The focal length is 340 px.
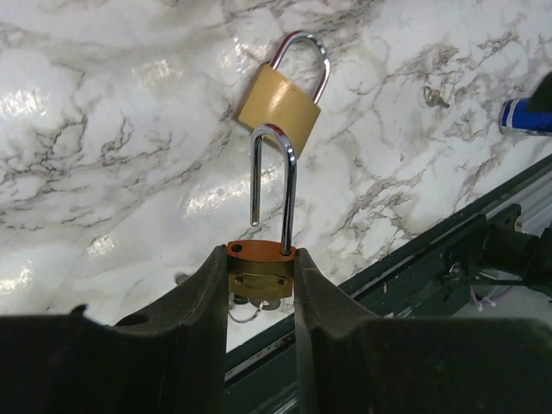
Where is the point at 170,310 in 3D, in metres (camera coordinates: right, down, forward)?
(-0.026, 0.024, 0.080)

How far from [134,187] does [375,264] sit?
11.02 inches

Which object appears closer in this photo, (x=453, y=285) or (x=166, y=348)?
(x=166, y=348)

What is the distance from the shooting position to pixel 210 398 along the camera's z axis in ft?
0.28

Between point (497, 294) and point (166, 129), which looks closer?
point (166, 129)

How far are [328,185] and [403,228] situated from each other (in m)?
0.14

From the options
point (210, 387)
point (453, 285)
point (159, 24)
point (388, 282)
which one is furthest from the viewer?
point (453, 285)

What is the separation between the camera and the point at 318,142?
319mm

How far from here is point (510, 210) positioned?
1.782ft

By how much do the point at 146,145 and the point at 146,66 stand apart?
0.174 feet

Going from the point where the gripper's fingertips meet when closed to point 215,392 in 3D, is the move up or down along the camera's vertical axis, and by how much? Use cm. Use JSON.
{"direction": "down", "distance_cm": 3.1}

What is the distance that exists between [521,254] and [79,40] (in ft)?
1.79

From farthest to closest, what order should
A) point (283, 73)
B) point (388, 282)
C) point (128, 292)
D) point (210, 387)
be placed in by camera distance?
point (388, 282), point (283, 73), point (128, 292), point (210, 387)

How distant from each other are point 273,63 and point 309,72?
4.4 cm

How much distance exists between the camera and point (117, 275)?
0.25 metres

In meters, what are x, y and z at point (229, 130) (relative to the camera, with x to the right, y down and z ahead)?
(-0.039, -0.064, 0.270)

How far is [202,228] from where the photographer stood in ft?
0.90

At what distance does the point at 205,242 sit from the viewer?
0.28 metres

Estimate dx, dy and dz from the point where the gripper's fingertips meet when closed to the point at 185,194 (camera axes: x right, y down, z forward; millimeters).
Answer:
(-66, -32, 112)

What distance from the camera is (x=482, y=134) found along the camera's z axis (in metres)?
0.47

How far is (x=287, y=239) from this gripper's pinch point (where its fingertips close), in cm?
1.5

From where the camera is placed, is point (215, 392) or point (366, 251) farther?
point (366, 251)

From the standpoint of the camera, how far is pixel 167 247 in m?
0.26

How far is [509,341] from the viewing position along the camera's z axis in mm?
32

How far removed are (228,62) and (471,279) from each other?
1.525 feet

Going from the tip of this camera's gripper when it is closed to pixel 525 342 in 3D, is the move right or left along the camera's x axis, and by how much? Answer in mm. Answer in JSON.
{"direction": "right", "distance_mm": 30}

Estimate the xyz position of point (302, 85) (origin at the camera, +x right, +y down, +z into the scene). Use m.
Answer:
(0.021, -0.111, 0.297)
